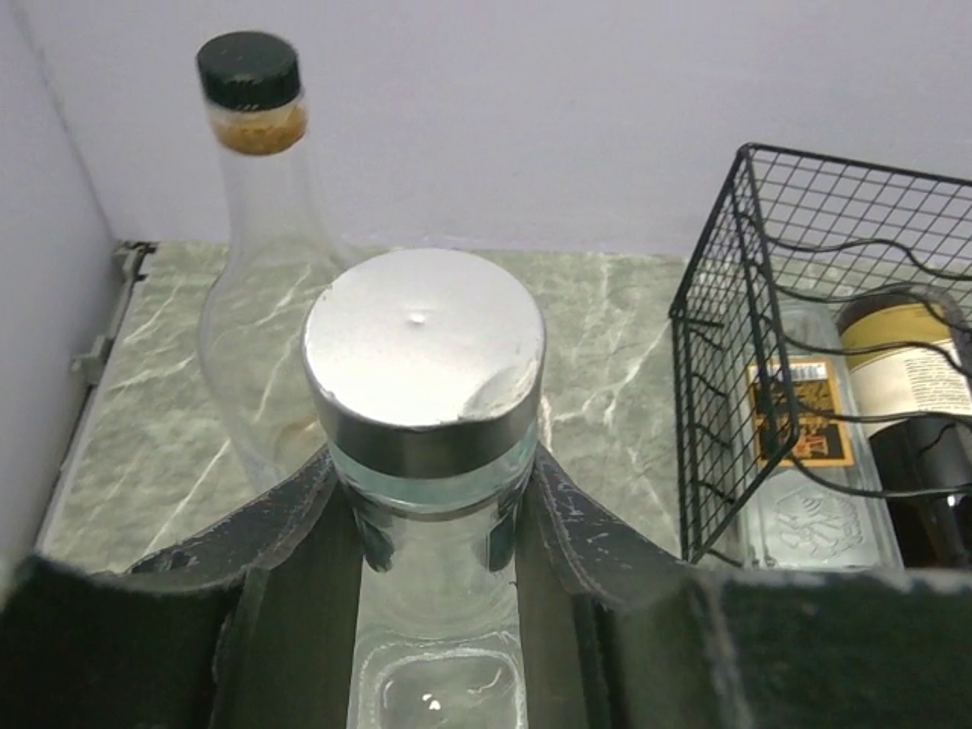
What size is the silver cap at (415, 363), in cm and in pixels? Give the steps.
Physical size ~ 3.1 cm
Endpoints: (304, 363), (541, 363)
Apparent size = 541 - 304 = 237 px
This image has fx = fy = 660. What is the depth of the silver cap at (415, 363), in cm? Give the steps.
Depth = focal length * physical size / apparent size = 660 * 3.1 / 237 = 8.6 cm
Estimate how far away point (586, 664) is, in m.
0.055
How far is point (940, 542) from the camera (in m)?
0.330
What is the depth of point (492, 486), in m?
0.100
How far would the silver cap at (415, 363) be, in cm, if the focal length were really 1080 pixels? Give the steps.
Depth = focal length * physical size / apparent size = 1080 * 3.1 / 237 = 14.1 cm
